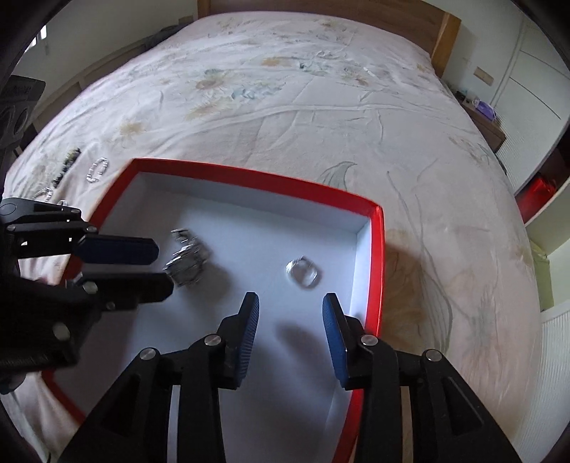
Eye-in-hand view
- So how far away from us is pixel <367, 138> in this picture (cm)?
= 22
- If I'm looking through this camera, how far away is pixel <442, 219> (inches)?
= 7
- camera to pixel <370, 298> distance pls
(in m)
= 0.12
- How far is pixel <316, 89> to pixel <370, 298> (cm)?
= 32
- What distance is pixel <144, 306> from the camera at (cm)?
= 13
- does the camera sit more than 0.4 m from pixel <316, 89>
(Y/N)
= N
